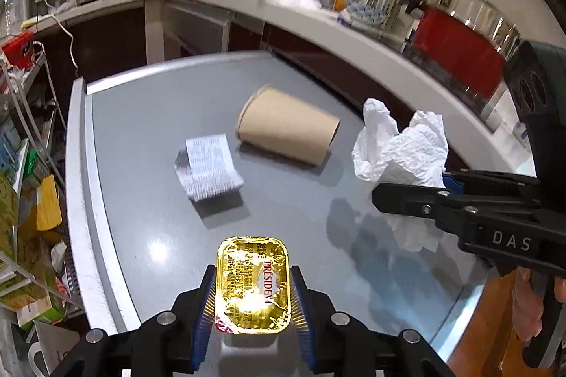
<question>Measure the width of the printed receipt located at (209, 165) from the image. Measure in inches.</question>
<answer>2.0 in</answer>
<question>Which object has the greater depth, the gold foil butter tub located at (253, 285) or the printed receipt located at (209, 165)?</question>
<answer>the printed receipt</answer>
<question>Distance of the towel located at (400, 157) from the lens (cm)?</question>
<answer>11.6 cm</answer>
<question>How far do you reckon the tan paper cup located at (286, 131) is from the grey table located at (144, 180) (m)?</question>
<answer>0.137 m</answer>
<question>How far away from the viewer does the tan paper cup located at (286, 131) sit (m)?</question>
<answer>0.209 m</answer>
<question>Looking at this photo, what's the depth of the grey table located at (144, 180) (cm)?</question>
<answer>20.4 cm</answer>
